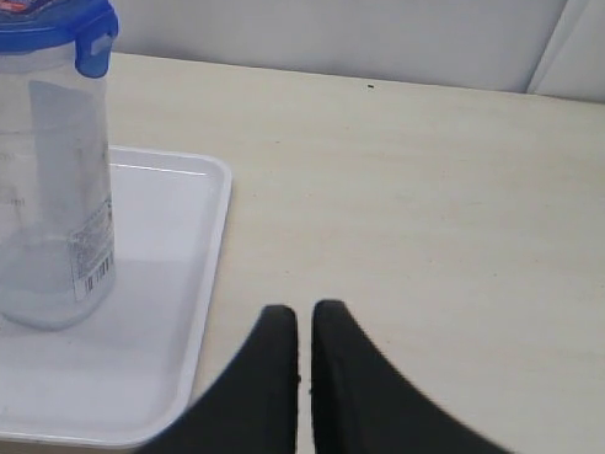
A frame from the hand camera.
I'd like the distance from the camera to the surface at (492, 16). Measure in cm.
Answer: 63.0
I'd like the distance from the camera to the surface at (397, 341). Measure in cm.
Answer: 37.4
I'd like the distance from the camera to the surface at (565, 369). Measure in cm.
Answer: 37.7
I'd like the distance from the camera to the surface at (523, 137). Measure in cm.
Answer: 61.4
I'd like the distance from the camera to the surface at (600, 126). Measure in cm.
Answer: 65.9
I'd like the distance from the camera to the surface at (279, 404). Measure in cm.
Answer: 7.9
Work out how far the surface at (332, 410) is from the camera's viewpoint. Measure in cm.
Answer: 8.5
